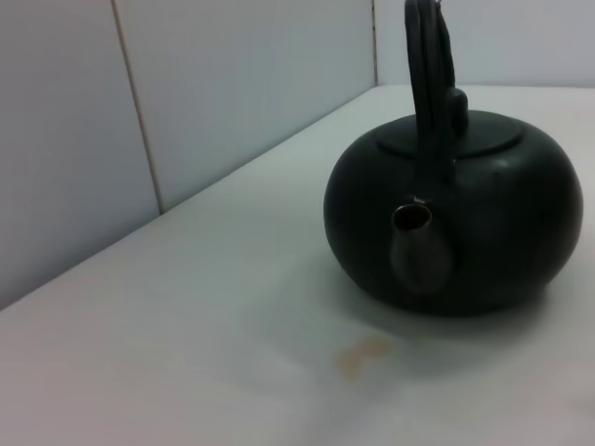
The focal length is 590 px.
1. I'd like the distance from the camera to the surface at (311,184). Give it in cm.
about 49.6 centimeters
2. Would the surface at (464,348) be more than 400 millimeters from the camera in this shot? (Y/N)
N
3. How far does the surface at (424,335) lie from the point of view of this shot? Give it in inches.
about 11.9 inches
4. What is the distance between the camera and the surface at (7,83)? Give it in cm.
about 35.5 centimeters
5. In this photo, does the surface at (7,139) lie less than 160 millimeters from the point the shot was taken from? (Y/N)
N
